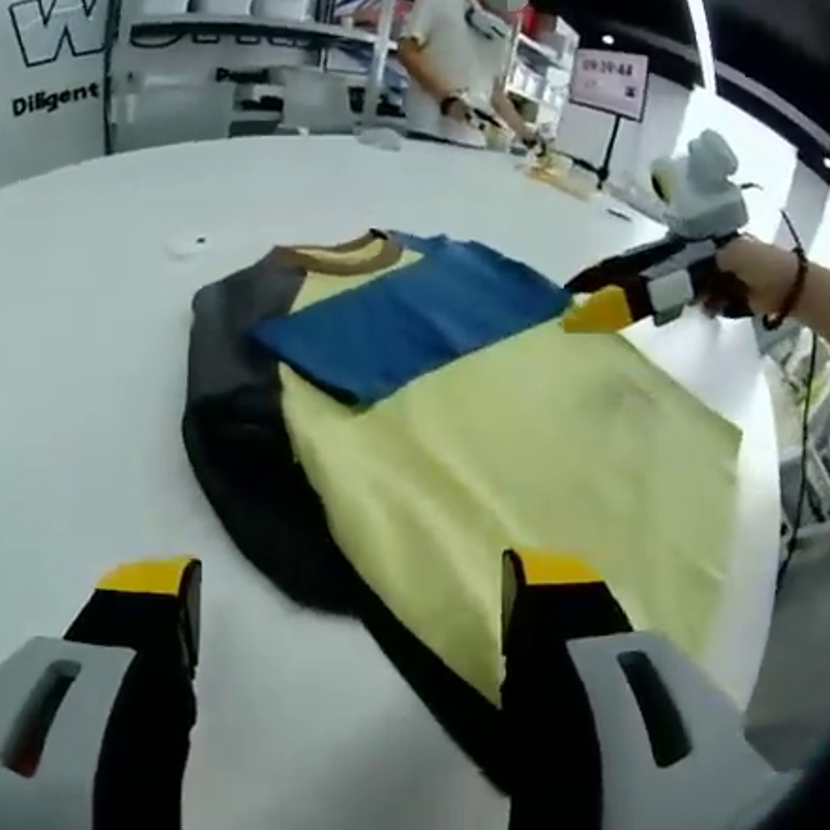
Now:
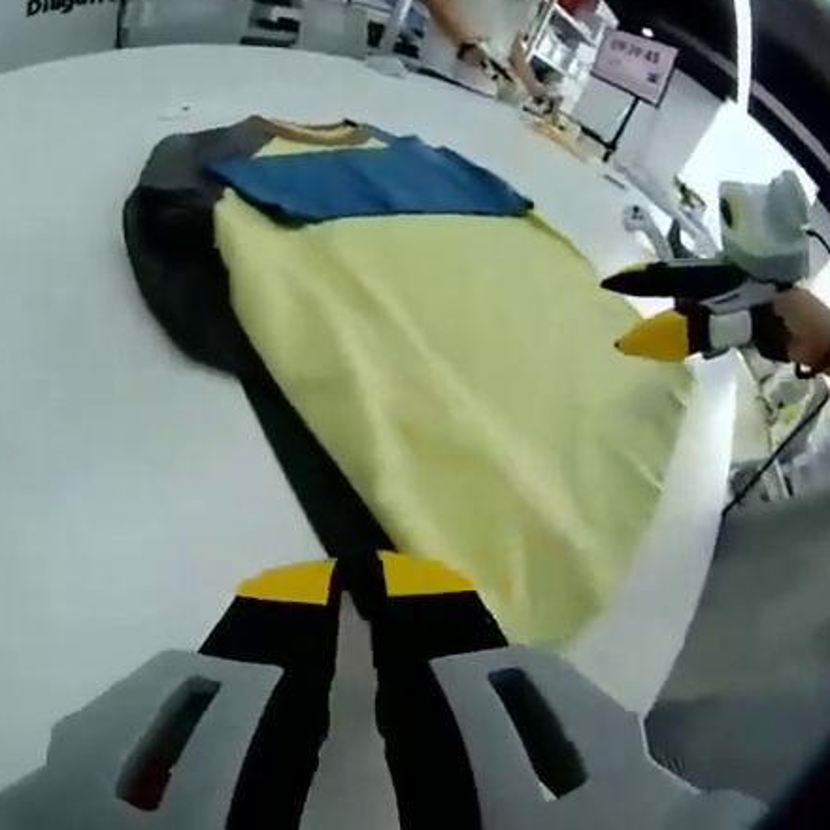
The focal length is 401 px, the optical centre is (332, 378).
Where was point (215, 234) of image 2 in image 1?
[292, 444]
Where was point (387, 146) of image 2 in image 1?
[421, 256]
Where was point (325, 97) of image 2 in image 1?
[337, 196]
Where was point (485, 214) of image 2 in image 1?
[535, 326]
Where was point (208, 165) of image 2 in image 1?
[252, 333]
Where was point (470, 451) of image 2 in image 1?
hidden
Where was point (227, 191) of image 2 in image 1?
[282, 370]
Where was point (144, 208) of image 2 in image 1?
[205, 423]
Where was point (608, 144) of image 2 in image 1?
[599, 170]
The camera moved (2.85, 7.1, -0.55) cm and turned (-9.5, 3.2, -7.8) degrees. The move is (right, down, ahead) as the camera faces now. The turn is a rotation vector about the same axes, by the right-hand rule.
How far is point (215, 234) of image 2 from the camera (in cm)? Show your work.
Same point in image 1: (292, 444)
Lens distortion: too large to triangulate
Estimated depth ≈ 19.1 cm
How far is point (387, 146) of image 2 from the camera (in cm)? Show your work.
Same point in image 1: (421, 256)
Lens distortion: too large to triangulate
Estimated depth ≈ 35.8 cm
